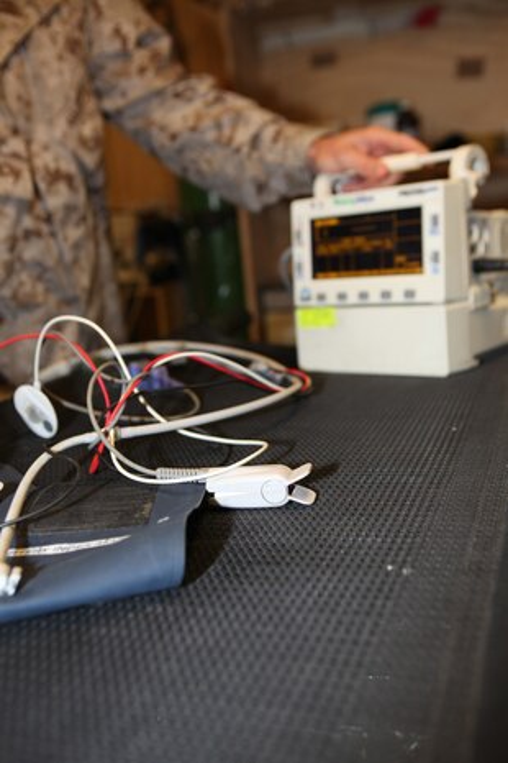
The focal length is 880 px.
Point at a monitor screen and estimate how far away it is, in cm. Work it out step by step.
Location: (367, 245)
Edge pixels: (313, 250), (420, 238)
Size in pixels = sqrt((420 - 313)^2 + (250 - 238)^2) = 108 px
Physical size ≈ 11.5 cm
Depth = focal length * physical size / size in pixels = 880 * 11.5 / 108 = 93.7 cm
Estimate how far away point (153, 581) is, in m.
0.56
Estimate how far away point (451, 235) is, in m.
0.90
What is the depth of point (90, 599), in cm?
56.0
